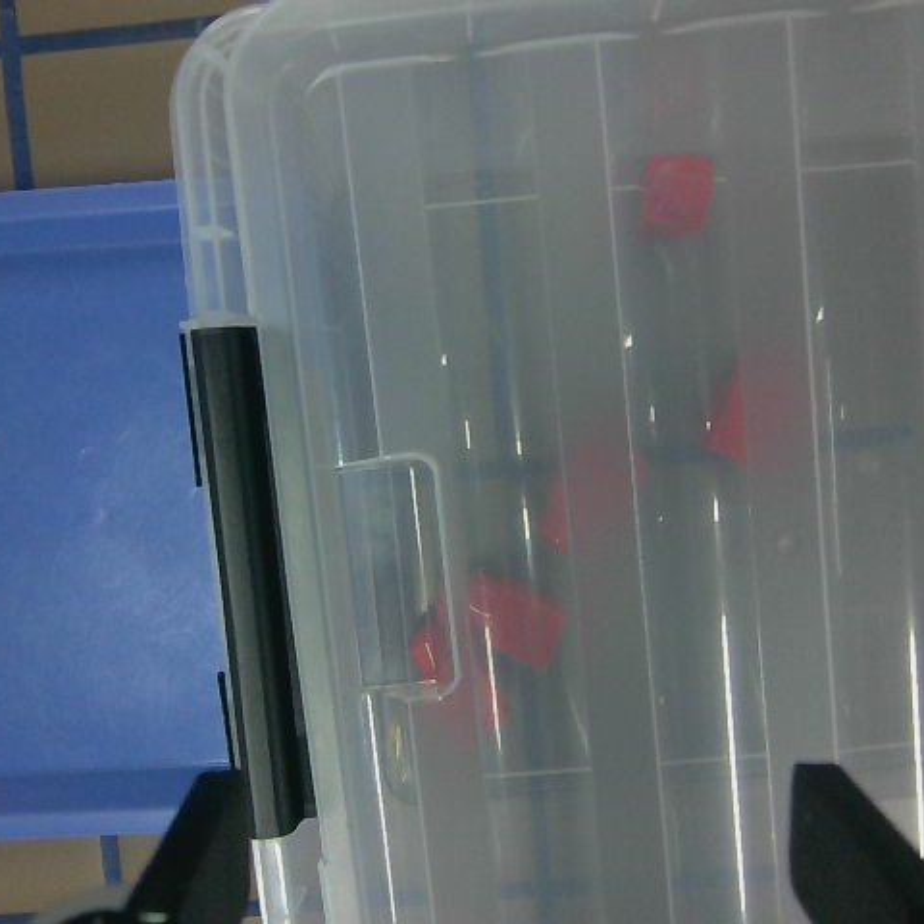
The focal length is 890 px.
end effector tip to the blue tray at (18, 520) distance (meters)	0.399
